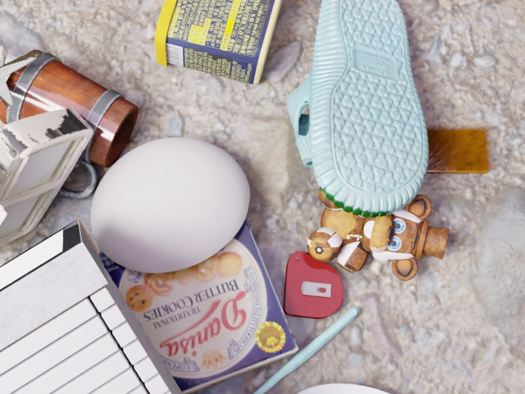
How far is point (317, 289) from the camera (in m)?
0.611
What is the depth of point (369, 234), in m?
0.574
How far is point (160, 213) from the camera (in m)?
0.591
